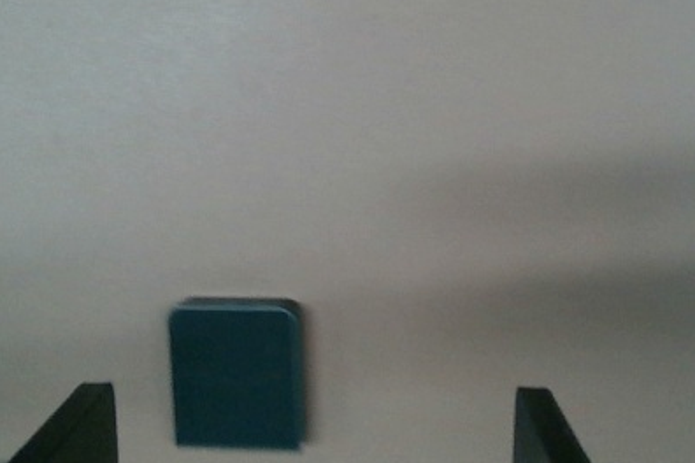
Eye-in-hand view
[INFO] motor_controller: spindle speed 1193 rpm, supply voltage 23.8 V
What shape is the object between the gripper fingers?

Rectangular, with rounded top corners

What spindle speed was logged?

The logged spindle speed was 1193 rpm.

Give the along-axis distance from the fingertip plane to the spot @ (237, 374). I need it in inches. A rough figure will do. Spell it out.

Eight inches.

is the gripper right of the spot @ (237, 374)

Yes.

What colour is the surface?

Pale greyish beige

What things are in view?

A dark teal block-like object, two dark gripper fingers and a pale surface

